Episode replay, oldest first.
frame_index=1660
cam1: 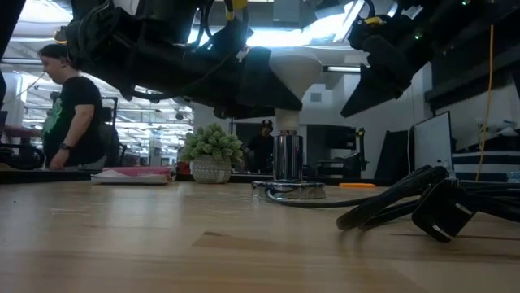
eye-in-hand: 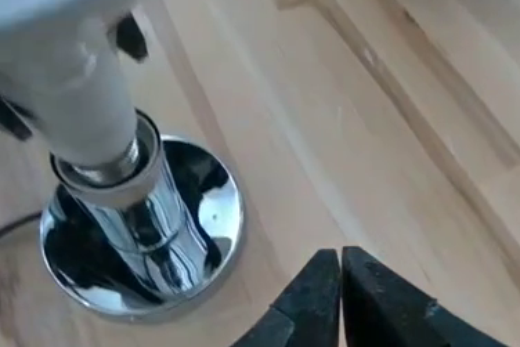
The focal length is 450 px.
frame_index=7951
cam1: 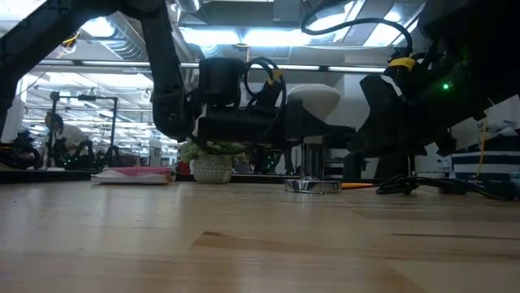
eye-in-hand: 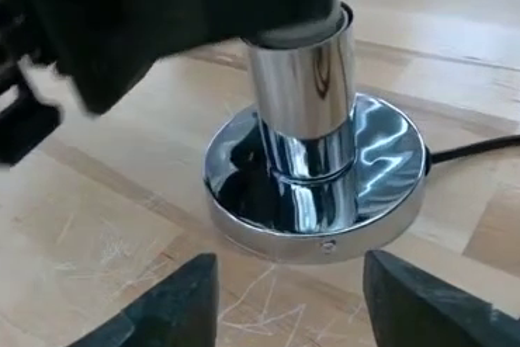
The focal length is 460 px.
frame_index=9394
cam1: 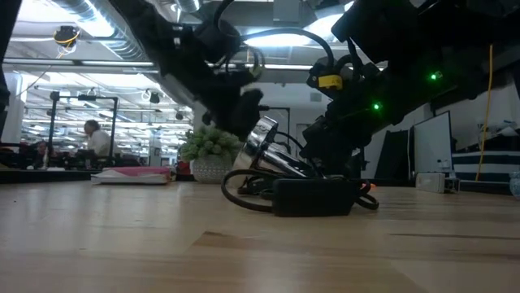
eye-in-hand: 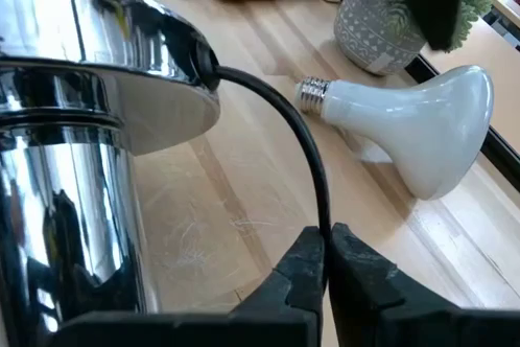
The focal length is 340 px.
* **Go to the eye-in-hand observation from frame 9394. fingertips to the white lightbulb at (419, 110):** 14.5 cm
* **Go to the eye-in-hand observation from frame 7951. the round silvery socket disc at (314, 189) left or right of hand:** right
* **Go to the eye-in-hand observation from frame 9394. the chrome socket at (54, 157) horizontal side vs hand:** left
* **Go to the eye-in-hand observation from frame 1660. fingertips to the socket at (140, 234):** 13.2 cm
